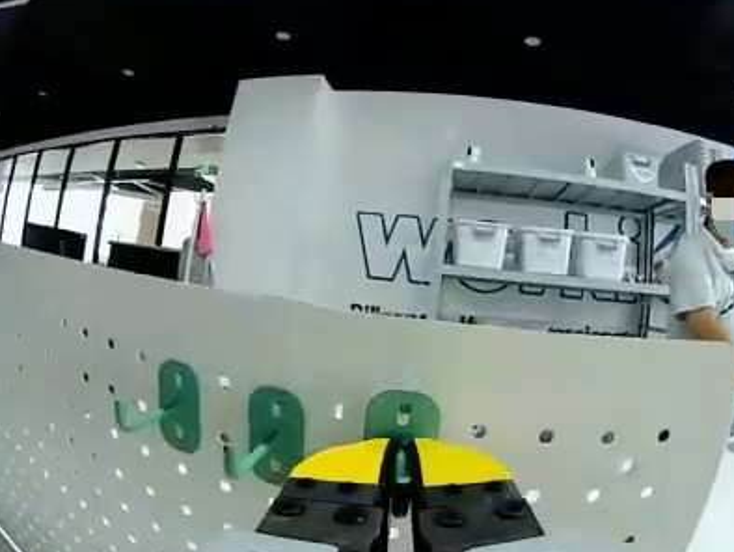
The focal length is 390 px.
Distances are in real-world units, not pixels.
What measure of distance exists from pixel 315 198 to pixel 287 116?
2.168 feet

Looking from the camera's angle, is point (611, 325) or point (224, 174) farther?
point (224, 174)

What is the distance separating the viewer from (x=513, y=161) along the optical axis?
249.9cm

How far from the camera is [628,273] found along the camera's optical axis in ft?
7.490

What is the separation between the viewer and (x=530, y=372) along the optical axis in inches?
5.02

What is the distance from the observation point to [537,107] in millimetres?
2496

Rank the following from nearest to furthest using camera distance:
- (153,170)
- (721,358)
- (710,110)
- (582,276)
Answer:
1. (721,358)
2. (582,276)
3. (710,110)
4. (153,170)

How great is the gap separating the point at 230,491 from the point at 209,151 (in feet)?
13.007

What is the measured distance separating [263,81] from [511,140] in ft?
6.318

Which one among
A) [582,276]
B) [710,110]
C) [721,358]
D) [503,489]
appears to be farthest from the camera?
[710,110]

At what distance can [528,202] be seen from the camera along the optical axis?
2445 mm

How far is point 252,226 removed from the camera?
2.646 m

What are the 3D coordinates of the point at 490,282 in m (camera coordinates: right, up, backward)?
(0.783, -0.046, -2.417)

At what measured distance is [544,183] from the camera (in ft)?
6.758

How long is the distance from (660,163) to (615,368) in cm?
281.5

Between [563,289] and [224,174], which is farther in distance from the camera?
[224,174]

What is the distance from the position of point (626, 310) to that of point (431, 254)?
1.415m

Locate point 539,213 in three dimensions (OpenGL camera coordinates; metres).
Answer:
(1.148, 0.410, -2.438)

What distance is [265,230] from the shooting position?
2.630 metres

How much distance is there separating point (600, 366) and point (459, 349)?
53mm

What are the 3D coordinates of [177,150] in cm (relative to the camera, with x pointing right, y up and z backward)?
(-201.2, 128.8, -366.8)

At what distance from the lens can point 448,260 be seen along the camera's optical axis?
220.6 cm

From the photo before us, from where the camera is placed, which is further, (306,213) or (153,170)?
(153,170)
